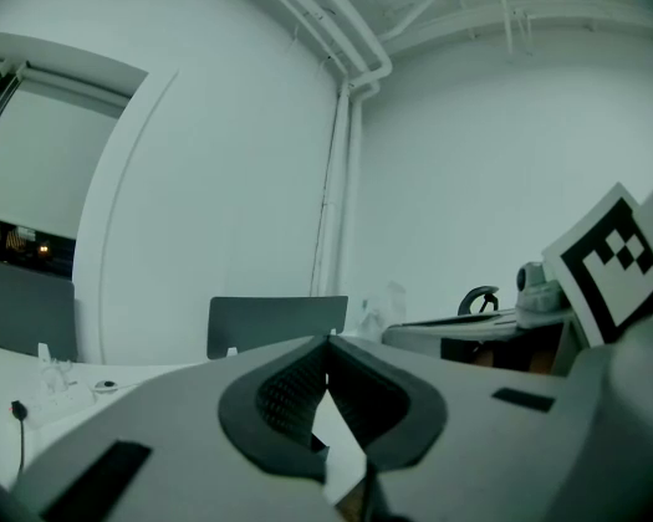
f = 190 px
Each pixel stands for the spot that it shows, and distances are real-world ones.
1. The spot at x=203, y=90 from the spot at x=263, y=148, distance? Tell me briefly.
Close to 15.3 in.
2. quick q: the spot at x=479, y=341 under 2 in from the cam?
no
3. What is the distance between the spot at x=189, y=148 and the spot at x=366, y=291, measured point to point? Tell me briefly.
It comes to 47.5 in.
